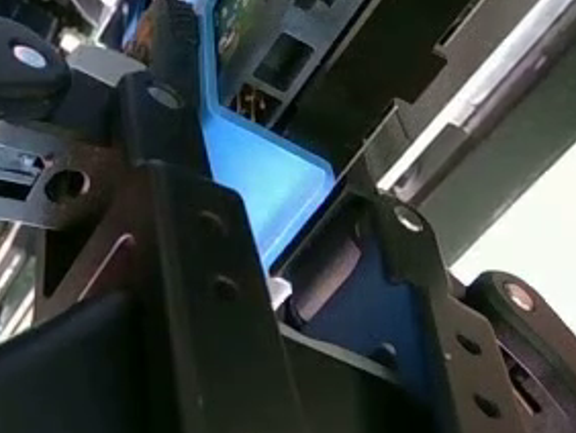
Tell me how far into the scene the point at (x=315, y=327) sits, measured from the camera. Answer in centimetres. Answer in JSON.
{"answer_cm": 12.6}
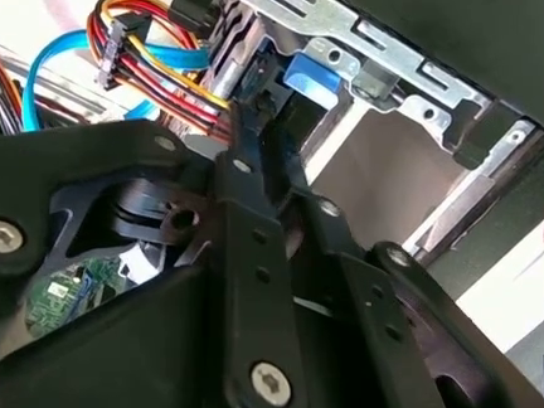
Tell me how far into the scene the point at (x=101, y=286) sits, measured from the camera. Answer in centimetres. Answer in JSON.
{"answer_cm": 33.7}
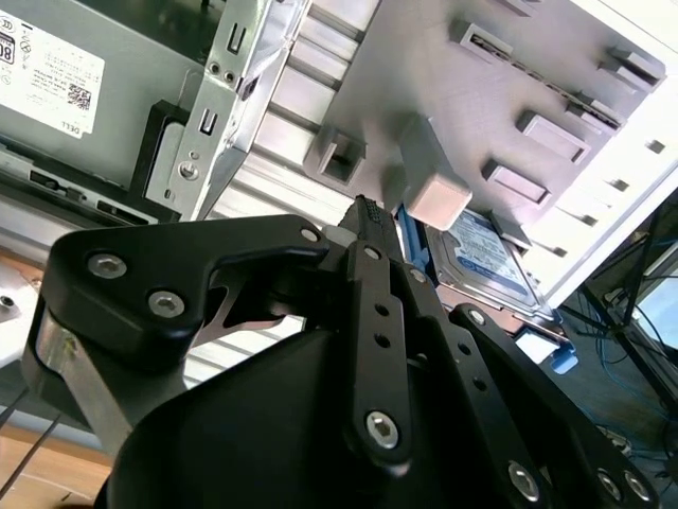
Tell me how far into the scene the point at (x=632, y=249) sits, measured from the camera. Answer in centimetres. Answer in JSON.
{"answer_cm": 119.7}
